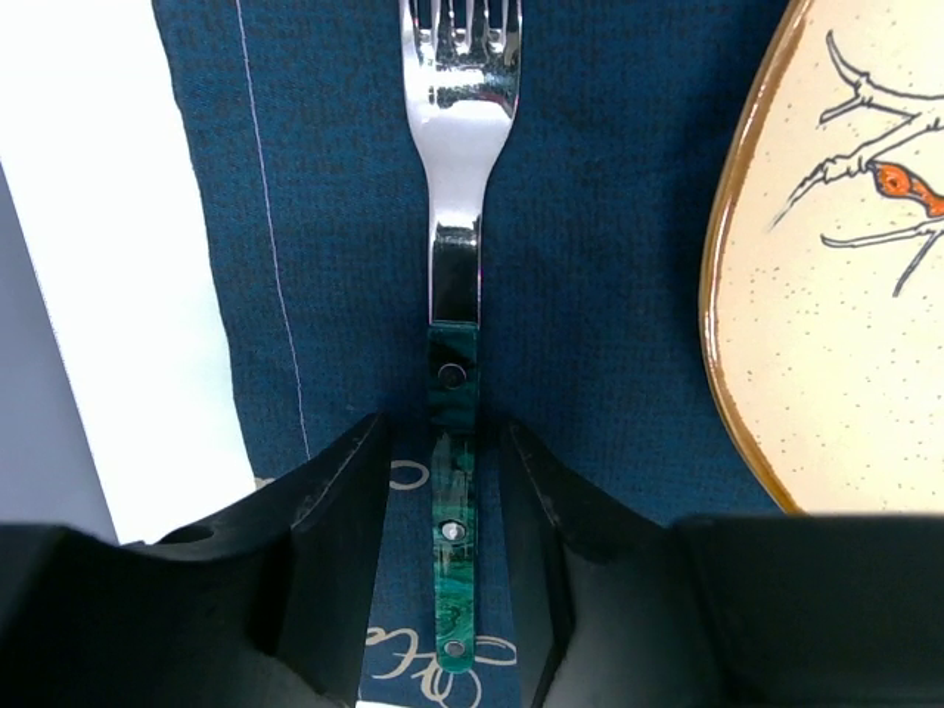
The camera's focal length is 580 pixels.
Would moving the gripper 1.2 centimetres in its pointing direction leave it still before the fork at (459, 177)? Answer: yes
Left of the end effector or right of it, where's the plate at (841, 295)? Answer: Right, I think.
